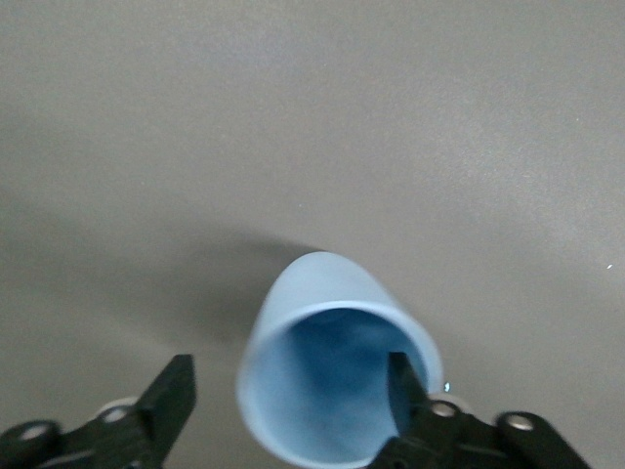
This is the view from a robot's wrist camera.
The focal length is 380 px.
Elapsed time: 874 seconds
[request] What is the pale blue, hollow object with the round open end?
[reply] A cup
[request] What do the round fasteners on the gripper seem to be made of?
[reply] Shiny metal
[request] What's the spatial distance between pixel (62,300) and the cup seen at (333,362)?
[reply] 16.9 centimeters
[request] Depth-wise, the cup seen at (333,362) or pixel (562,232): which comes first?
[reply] The cup seen at (333,362)
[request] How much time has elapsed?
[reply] The elapsed time is 874 seconds.
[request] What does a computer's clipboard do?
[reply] It temporarily holds copied or cut data so that it can be pasted somewhere else.
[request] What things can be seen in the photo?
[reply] A light blue cup and two black gripper fingers are in view against a plain grey surface.
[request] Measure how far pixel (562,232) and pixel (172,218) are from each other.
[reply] 26.2 centimeters
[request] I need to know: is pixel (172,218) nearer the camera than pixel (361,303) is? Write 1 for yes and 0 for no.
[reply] 0
